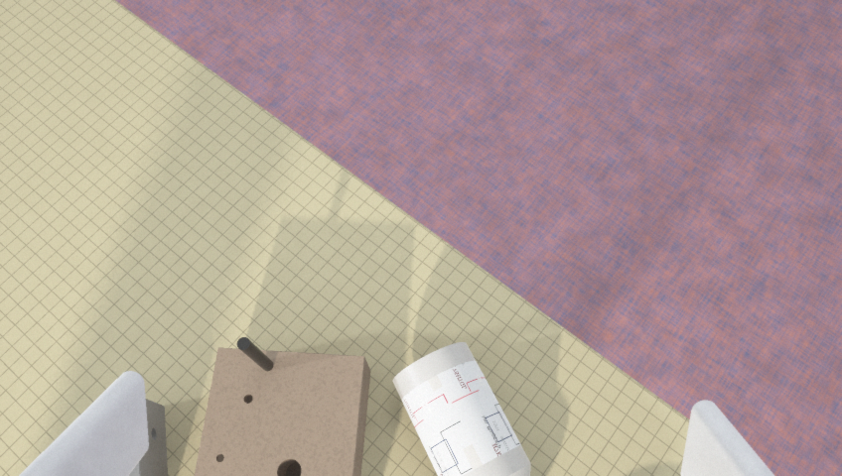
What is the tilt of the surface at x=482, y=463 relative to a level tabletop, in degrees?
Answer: 5°
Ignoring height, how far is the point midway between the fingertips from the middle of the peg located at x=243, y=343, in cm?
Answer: 13.3 cm
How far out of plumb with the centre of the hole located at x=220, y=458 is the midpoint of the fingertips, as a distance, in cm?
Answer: 13.5 cm
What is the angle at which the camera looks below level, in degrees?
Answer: 67°
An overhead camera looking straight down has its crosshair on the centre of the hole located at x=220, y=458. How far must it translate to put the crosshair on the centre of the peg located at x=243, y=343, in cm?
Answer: 6.6 cm
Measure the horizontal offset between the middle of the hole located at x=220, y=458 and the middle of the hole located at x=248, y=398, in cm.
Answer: 4.1 cm
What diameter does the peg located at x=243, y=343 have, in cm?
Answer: 0.8 cm
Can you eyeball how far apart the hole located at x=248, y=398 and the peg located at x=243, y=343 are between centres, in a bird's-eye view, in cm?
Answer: 2.5 cm
